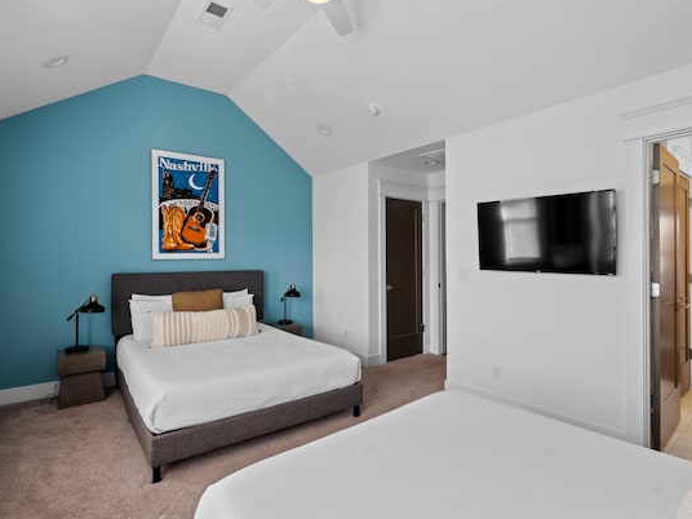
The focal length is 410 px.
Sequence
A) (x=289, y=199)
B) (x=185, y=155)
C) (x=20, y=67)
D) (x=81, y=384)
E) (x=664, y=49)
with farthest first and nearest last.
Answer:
(x=289, y=199) → (x=185, y=155) → (x=81, y=384) → (x=20, y=67) → (x=664, y=49)

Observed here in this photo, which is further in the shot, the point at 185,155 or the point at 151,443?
the point at 185,155

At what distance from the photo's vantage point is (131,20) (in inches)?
112

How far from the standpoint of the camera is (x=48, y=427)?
3.14m

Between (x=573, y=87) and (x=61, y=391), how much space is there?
4.69 m

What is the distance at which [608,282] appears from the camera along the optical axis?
2.78m

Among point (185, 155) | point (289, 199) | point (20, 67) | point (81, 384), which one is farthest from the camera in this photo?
point (289, 199)

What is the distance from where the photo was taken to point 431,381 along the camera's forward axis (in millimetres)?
4280

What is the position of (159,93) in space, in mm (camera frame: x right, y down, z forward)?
(-1996, -1777, 4362)

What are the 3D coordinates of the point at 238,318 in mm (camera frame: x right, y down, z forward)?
(-1040, 567, 3942)

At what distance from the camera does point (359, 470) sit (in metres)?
1.45

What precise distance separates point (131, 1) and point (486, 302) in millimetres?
3410

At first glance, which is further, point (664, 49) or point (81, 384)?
point (81, 384)

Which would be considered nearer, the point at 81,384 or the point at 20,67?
the point at 20,67

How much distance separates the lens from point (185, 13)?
3.10 metres

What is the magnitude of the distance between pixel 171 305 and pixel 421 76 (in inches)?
125

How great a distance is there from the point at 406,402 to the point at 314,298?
2.23 meters

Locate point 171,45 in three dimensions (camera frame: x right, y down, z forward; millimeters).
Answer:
(-1559, -1906, 3631)

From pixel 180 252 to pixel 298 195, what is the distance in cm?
171

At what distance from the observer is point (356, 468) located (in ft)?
4.82

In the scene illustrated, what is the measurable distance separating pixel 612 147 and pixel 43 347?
4.99 metres

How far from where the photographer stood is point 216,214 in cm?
471

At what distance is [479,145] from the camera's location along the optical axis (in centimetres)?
353
